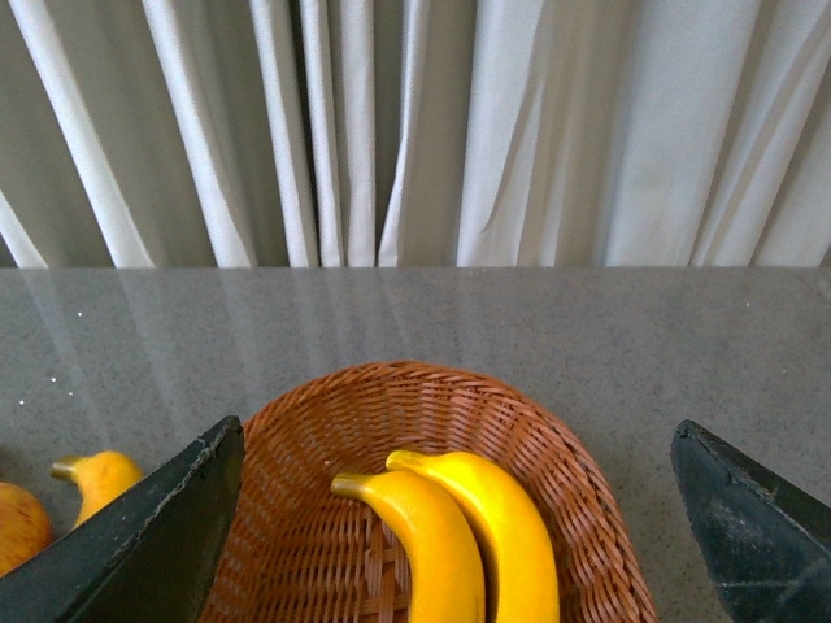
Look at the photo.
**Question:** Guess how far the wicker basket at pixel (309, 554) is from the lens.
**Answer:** 32.1 centimeters

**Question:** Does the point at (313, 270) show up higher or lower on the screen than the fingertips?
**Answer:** higher

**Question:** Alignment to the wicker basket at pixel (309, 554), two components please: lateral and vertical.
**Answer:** left by 7.5 centimeters / down by 21.9 centimeters

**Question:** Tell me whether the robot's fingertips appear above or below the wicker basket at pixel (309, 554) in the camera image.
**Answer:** above

